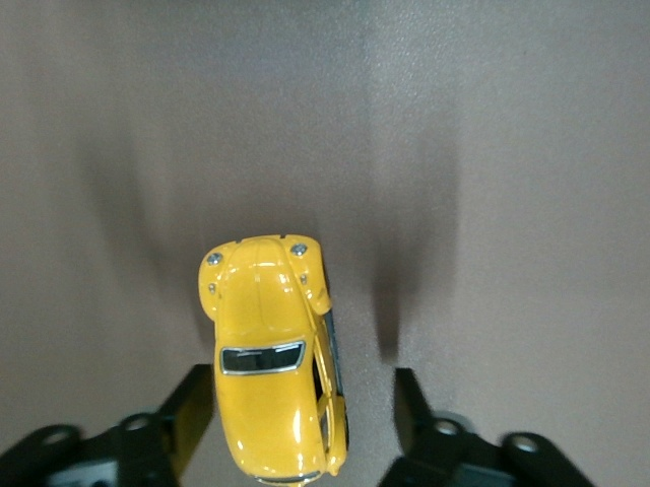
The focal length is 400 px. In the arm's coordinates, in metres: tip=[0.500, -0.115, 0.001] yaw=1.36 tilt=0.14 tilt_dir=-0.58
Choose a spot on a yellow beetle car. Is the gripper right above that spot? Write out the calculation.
Yellow beetle car: pixel (262, 284)
Where the gripper would land: (303, 396)
Error right in the picture ≈ -0.012 m
Error up in the picture ≈ 0.054 m
Picture right, in the arm's axes = (cos(yaw), sin(yaw)) = (cos(1.36), sin(1.36)) = (0.209, 0.978)
Picture up, in the arm's axes = (-sin(yaw), cos(yaw)) = (-0.978, 0.209)
Move = error right × picture right + error up × picture up = -0.012 × (0.209, 0.978) + 0.054 × (-0.978, 0.209) = (-0.055, 0.000) m
Target = tip + move = (0.500, -0.115) + (-0.055, 0.000) = (0.445, -0.115) m
Length of the move = √((-0.055)² + 0.000²) = 0.055 m
Lined up (within 0.02 m)? 0.055 ≥ 0.02, so no
